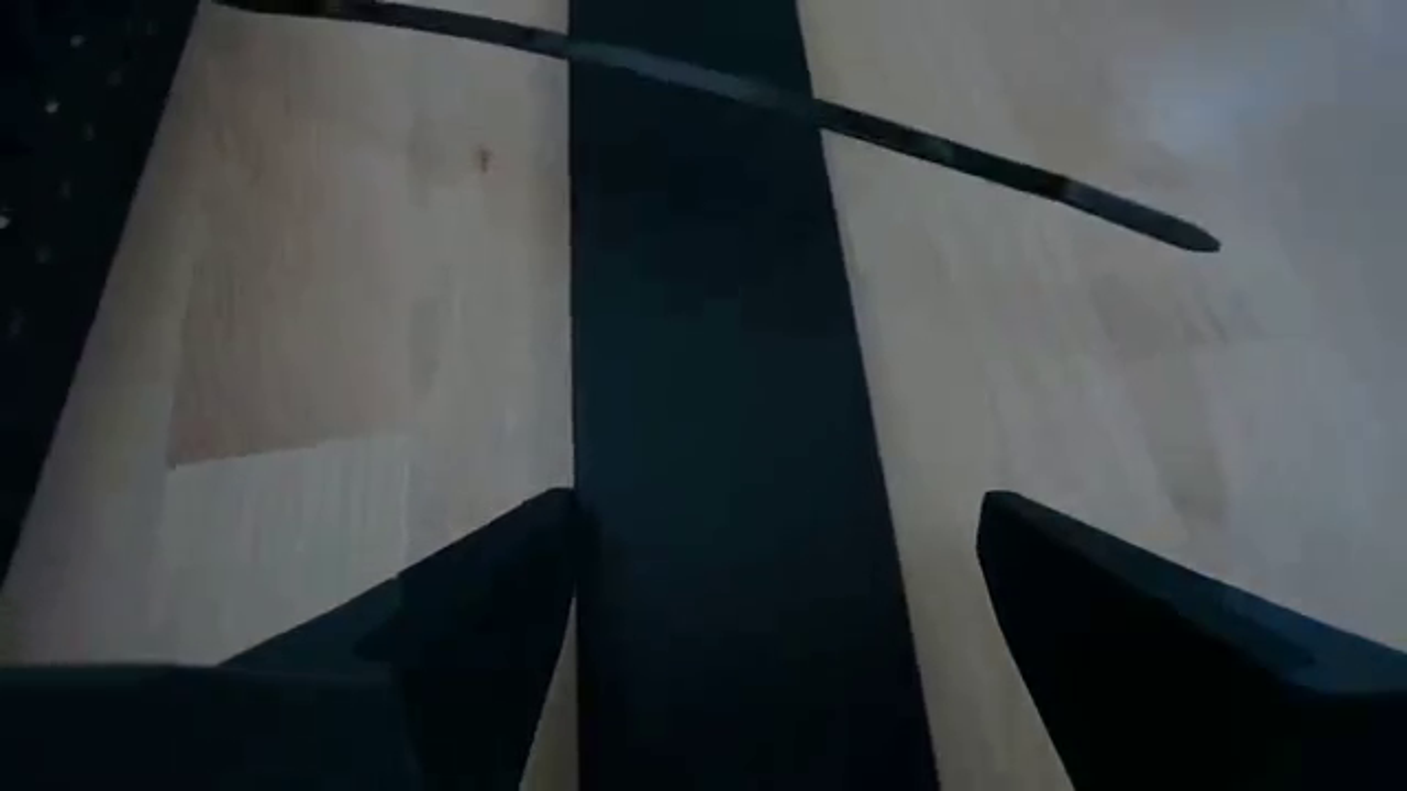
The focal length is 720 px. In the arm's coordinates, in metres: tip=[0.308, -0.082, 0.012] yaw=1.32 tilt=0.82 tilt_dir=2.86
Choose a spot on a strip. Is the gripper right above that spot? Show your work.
Strip: pixel (759, 95)
Going straight down, the gripper lands at: (777, 529)
Offset right in the picture ~ -0.002 m
Offset up in the picture ~ 0.083 m
Picture right, in the arm's axes = (cos(yaw), sin(yaw)) = (cos(1.32), sin(1.32)) = (0.248, 0.969)
Picture up, in the arm's axes = (-sin(yaw), cos(yaw)) = (-0.969, 0.248)
Move = offset right * picture right + offset up * picture up = -0.002 * (0.248, 0.969) + 0.083 * (-0.969, 0.248) = (-0.081, 0.019) m
Target = tip + move = (0.308, -0.082) + (-0.081, 0.019) = (0.227, -0.063) m
Distance to move = sqrt((-0.081)**2 + 0.019**2) = 0.083 m
Lined up (within 0.02 m)? 0.083 >= 0.02, so no
